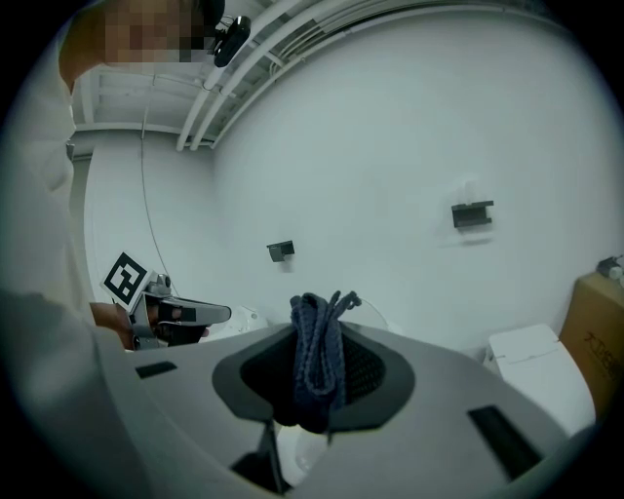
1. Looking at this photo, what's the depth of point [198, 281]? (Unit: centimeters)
The depth is 137.1 cm.
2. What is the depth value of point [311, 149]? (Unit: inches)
Approximately 33.4 in.
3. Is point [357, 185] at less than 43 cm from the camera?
no
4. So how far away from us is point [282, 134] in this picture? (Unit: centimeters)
About 95.1 cm from the camera.
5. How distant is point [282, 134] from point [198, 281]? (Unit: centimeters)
Just about 168.1 cm.
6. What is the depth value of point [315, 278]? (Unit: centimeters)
Approximately 100.1 cm.
